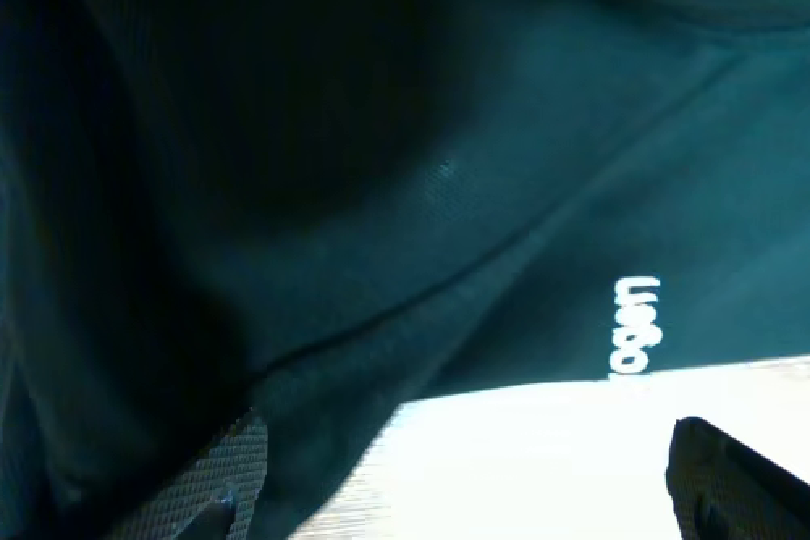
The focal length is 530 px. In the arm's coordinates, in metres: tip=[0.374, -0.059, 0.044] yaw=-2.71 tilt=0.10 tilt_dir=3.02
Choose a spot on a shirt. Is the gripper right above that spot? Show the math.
Shirt: at (356, 168)
Where the gripper would land: (452, 290)
Error right in the picture ≈ -0.021 m
Error up in the picture ≈ 0.033 m
Picture right, in the arm's axes = (cos(yaw), sin(yaw)) = (cos(-2.71), sin(-2.71)) = (-0.908, -0.418)
Picture up, in the arm's axes = (-sin(yaw), cos(yaw)) = (0.418, -0.908)
Move = error right × picture right + error up × picture up = -0.021 × (-0.908, -0.418) + 0.033 × (0.418, -0.908) = (0.033, -0.021) m
Target = tip + move = (0.374, -0.059) + (0.033, -0.021) = (0.407, -0.080) m
Distance to move = √(0.033² + (-0.021)²) = 0.039 m
Lined up (within 0.02 m)? 0.039 ≥ 0.02, so no
